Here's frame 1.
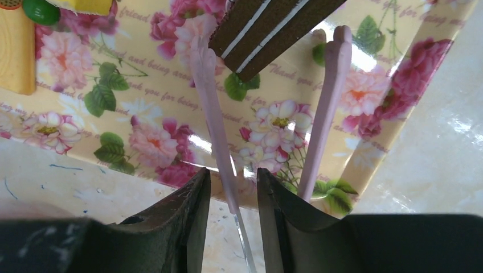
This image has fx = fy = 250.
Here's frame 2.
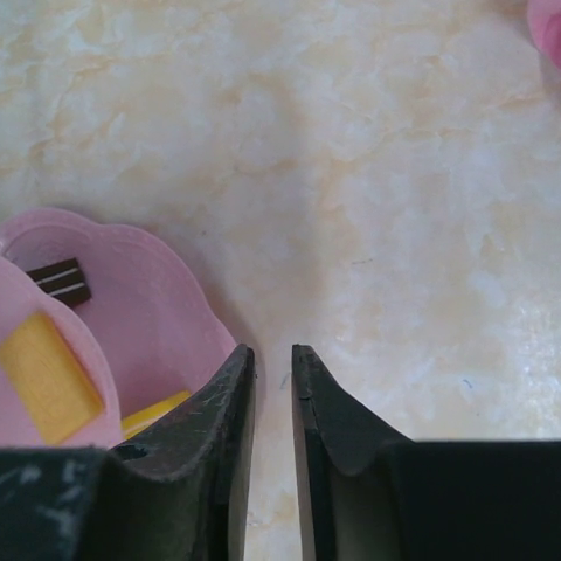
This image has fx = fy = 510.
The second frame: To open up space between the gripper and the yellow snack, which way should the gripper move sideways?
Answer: Right.
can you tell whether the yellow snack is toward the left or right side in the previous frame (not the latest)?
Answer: Left.
